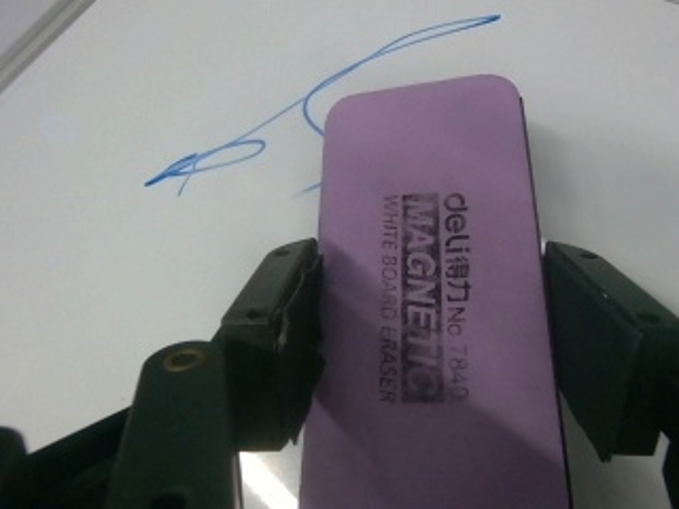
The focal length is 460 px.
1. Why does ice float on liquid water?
Water expands as it freezes, so ice is less dense than liquid water.
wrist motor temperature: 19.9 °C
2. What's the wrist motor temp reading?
19.9 °C
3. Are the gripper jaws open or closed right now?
The jaws are partly open, with one on each side of the eraser.
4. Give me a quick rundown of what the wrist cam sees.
A purple Deli magnetic whiteboard eraser sits between two black gripper fingers. Behind it is a white surface with a loopy blue scribble, and there's a bright reflection near the bottom.
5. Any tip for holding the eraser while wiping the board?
Grip the sides, press lightly and evenly.
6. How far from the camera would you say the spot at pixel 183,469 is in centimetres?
4.9 cm.
